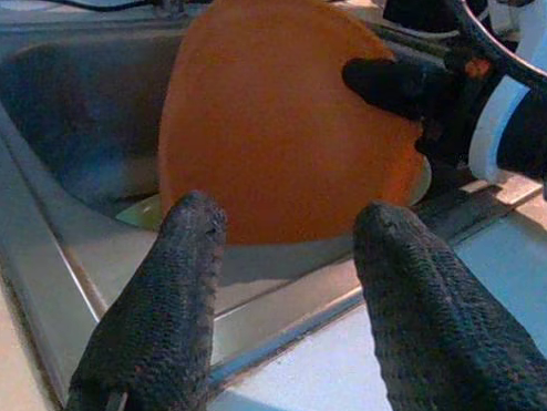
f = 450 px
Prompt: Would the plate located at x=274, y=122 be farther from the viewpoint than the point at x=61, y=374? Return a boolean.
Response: true

